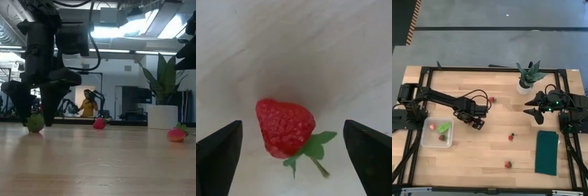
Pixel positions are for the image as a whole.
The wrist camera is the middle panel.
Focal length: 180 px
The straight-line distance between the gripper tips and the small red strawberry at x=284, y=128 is 14 millimetres.
